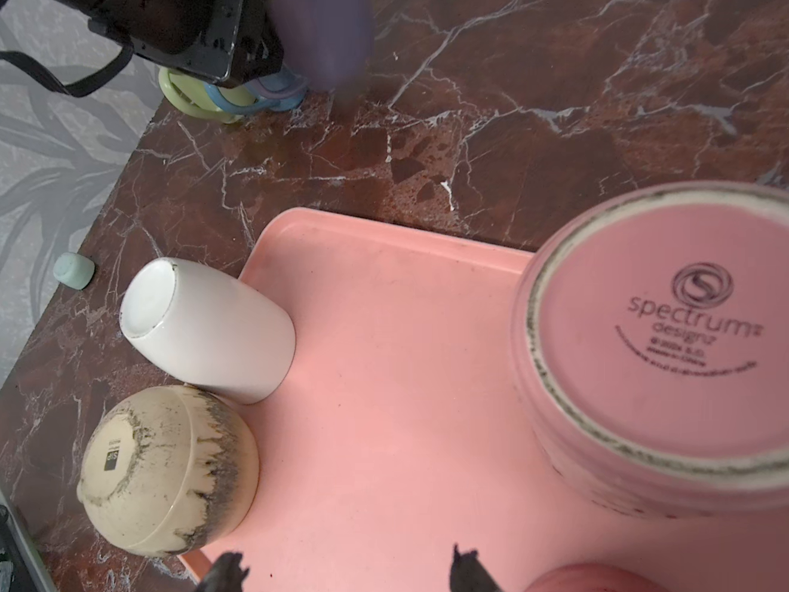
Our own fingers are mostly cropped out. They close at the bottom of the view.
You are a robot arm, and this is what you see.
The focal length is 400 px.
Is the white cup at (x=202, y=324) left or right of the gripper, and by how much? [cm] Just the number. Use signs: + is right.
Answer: -8.9
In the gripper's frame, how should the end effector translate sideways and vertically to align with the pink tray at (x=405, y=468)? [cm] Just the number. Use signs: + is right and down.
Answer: (3.6, 8.5)
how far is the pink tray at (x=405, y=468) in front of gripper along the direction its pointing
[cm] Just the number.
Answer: 12.3
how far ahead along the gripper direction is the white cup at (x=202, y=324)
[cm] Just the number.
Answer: 16.4
